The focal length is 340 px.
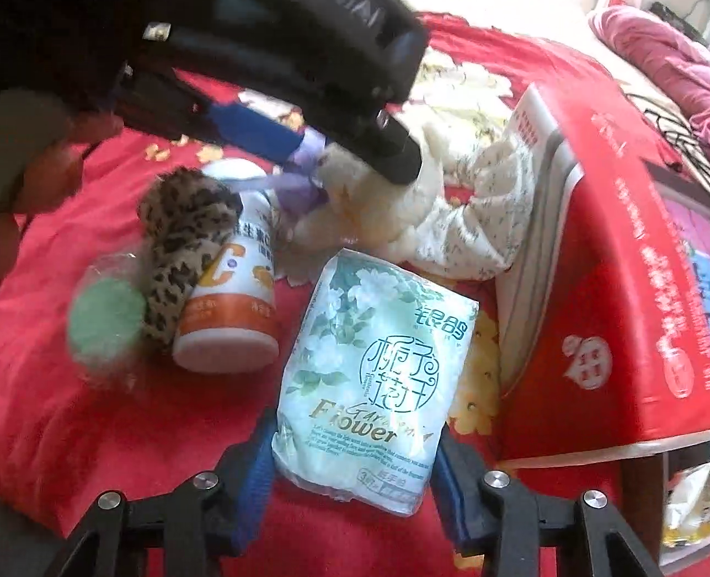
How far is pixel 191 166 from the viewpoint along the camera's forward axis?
8.46 inches

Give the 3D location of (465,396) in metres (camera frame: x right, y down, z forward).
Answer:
(0.047, 0.046, 0.135)

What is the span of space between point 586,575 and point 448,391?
0.216ft

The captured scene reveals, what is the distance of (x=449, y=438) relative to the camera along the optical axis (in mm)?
91

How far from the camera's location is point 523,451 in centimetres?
10.9

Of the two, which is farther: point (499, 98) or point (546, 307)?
point (499, 98)

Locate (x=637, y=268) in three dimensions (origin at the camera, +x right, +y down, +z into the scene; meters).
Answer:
(0.087, -0.009, 0.079)

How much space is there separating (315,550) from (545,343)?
11.4 centimetres

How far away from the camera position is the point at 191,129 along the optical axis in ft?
0.340

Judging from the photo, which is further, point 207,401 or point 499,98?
point 499,98

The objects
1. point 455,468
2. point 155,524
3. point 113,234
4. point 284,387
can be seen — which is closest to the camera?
point 155,524

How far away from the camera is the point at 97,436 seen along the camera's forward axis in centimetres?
11.5

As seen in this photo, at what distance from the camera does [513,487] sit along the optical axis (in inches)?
2.63

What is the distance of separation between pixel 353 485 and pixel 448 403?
3.7 cm

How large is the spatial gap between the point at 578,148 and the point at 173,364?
19.6 cm

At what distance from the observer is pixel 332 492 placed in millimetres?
87

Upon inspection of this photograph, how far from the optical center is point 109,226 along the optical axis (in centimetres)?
18.6

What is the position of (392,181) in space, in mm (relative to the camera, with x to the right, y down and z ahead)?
(12, -35, 106)

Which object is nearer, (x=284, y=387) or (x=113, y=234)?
(x=284, y=387)

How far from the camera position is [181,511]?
5.7 centimetres

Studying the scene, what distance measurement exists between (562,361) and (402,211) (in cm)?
7.6

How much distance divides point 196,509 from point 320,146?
0.435 ft

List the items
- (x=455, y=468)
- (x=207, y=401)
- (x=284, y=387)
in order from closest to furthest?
(x=455, y=468)
(x=284, y=387)
(x=207, y=401)
